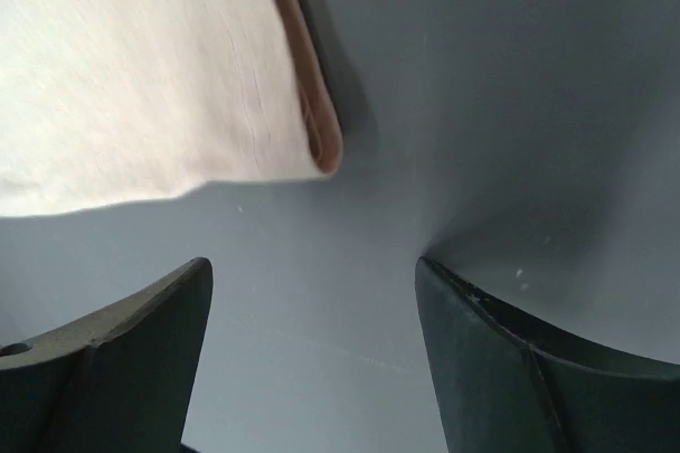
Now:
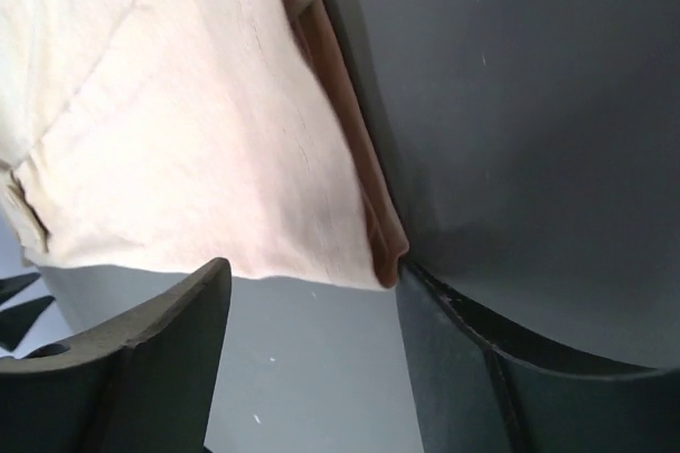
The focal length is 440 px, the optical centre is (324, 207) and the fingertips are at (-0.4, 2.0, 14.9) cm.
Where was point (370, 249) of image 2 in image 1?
[305, 130]
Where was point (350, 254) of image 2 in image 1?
[283, 138]
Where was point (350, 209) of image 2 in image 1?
[282, 88]
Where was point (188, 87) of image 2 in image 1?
out of view
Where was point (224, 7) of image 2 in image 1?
out of view
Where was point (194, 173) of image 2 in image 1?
[95, 83]
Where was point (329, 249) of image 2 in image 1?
[259, 138]
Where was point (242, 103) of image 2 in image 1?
out of view
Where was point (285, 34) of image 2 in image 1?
out of view
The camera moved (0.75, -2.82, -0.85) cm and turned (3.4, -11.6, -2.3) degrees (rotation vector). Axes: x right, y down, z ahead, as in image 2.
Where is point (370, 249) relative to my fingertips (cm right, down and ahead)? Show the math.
In image 1: (305, 130)
Lens distortion: small
Corrected for the turn = (305, 130) rotated by (-3.4, 11.6, 2.3) degrees = (397, 157)
Parallax in y = 157 - 249 = -92 px
Pixels from centre = 157 - 207 = -50 px
Depth = (focal length · move down - pixels from centre · move ahead) / parallax = (440 · (-2.82) - (-50) · (-0.85)) / (-92) = (-1240.8 - 42.5) / (-92) = -1283.3 / (-92) = 13.9 cm
Right of the camera = (x - centre x) · depth / focal length = (370 - 324) · 13.9 / 440 = 1.5 cm
Down from the camera = (y - centre y) · depth / focal length = (249 - 207) · 13.9 / 440 = 1.3 cm
Offset = (right, down, depth) - fingertips = (1.5, 1.3, 13.9) - (-0.4, 2.0, 14.9) = (1.9, -0.7, -1.0) cm
Is that point where the fingertips would close? maybe
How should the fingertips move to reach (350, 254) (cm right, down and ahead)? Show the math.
In image 1: (283, 138)
Lens distortion: small
Corrected for the turn = (283, 138) rotated by (-3.4, 11.6, 2.3) degrees = (375, 165)
Parallax in y = 165 - 254 = -89 px
Pixels from centre = 165 - 207 = -42 px
Depth = (focal length · move down - pixels from centre · move ahead) / parallax = (440 · (-2.82) - (-42) · (-0.85)) / (-89) = (-1240.8 - 35.7) / (-89) = -1276.5 / (-89) = 14.3 cm
Right of the camera = (x - centre x) · depth / focal length = (350 - 324) · 14.3 / 440 = 0.8 cm
Down from the camera = (y - centre y) · depth / focal length = (254 - 207) · 14.3 / 440 = 1.5 cm
Offset = (right, down, depth) - fingertips = (0.8, 1.5, 14.3) - (-0.4, 2.0, 14.9) = (1.2, -0.5, -0.6) cm
Is that point where the fingertips would close? yes
